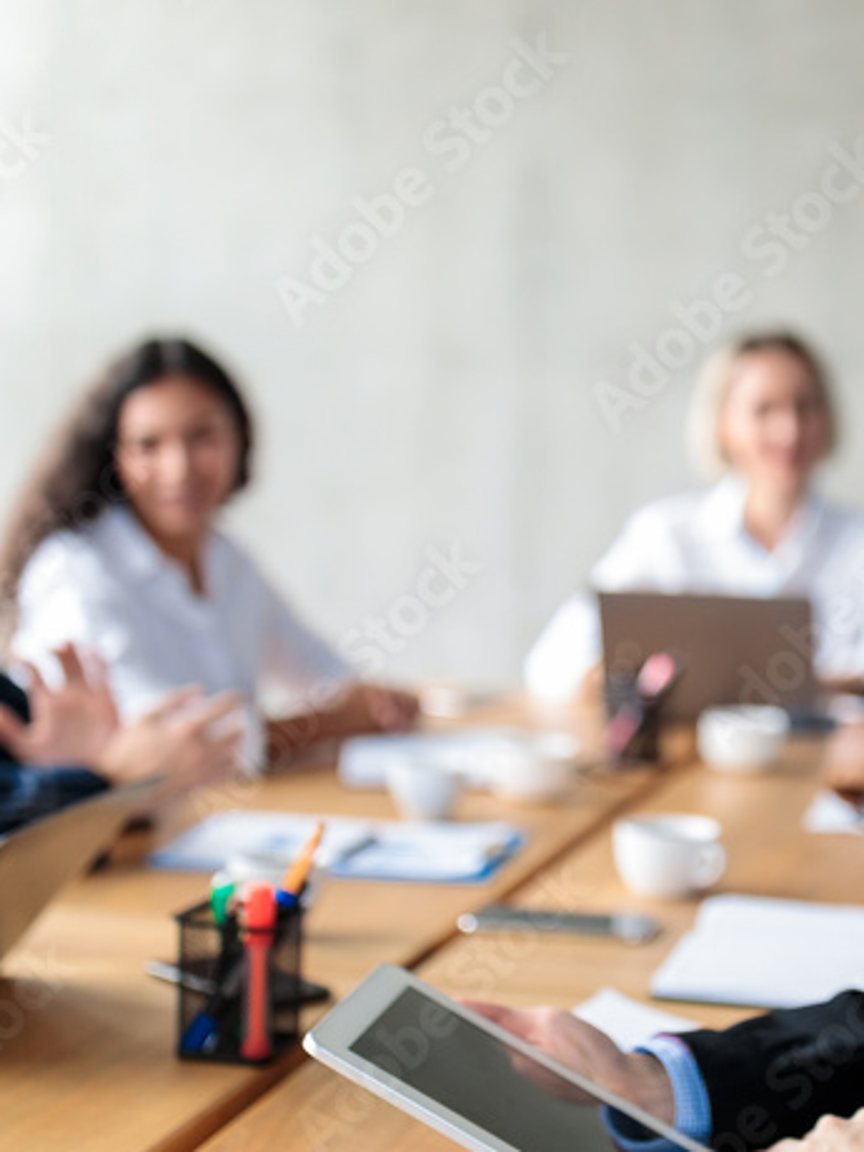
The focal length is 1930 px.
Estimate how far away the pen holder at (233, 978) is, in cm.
159.9
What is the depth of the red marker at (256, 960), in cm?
160.1
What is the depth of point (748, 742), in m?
2.991
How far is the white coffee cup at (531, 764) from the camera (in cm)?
274.6
